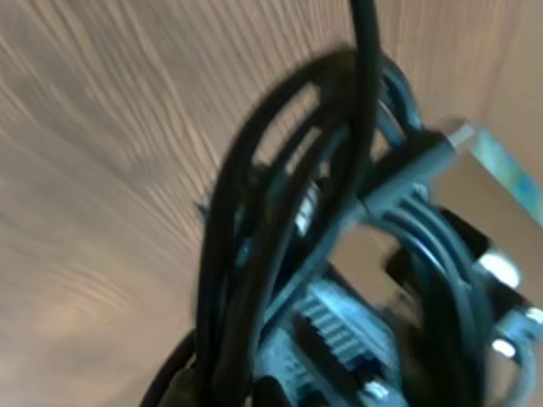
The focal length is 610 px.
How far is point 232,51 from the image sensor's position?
0.459m

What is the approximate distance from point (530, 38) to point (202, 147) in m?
0.428

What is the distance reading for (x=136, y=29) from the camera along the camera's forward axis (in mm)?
384

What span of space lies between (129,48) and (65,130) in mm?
78

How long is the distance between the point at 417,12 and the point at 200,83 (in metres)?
0.234

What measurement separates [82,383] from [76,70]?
1.920ft

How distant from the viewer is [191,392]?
83 millimetres

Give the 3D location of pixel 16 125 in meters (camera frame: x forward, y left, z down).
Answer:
(0.389, 0.167, -0.051)

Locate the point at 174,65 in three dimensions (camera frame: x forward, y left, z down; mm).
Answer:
(433, 70, -100)

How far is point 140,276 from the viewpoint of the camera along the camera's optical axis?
0.680m

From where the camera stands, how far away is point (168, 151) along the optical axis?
0.517 metres

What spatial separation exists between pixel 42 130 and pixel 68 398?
0.575 metres

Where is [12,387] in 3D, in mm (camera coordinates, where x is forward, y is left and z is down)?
(718, 310, 219)

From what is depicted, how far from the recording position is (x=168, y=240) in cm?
64.8

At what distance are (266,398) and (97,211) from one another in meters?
0.468

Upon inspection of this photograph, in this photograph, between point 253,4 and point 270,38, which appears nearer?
point 253,4

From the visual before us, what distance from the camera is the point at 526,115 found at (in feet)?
2.749

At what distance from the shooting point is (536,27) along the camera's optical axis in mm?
697

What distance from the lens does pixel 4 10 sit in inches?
12.52
